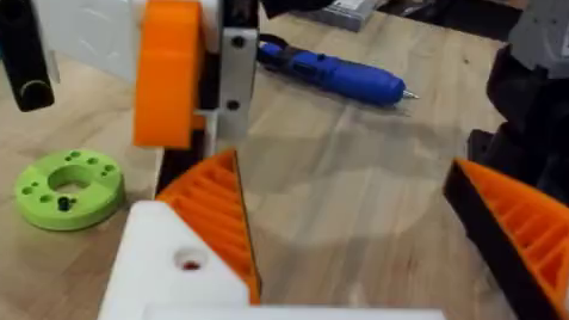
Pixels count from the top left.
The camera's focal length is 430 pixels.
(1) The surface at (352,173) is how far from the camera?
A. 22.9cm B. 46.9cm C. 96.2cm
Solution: B. 46.9cm
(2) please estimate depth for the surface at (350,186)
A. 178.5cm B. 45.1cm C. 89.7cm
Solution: B. 45.1cm
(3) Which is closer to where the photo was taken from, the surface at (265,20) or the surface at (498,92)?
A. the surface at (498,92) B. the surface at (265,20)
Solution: A. the surface at (498,92)
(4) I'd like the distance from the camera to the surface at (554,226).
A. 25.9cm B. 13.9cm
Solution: B. 13.9cm
